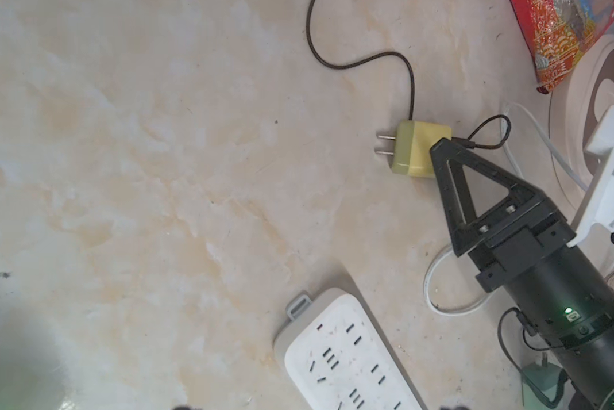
Query: need to line the fingers up with the yellow adapter at pixel (414, 148), which way, left or right? Format: JSON
Result: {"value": "right"}
Query: Does the white power strip at pixel (366, 407) lie closer than 100 mm to the tips of the claw? Format: JSON
Result: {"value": false}
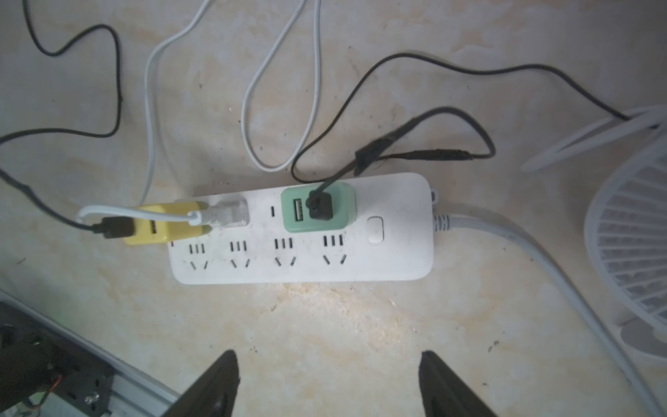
Query: need to line the fingers up with the white plug at pixel (231, 215), which way, left or right? Format: JSON
Result: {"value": "left"}
Query: Does the yellow adapter at pixel (162, 224) lie closer than 64 mm to the tips of the claw? Format: JSON
Result: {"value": false}
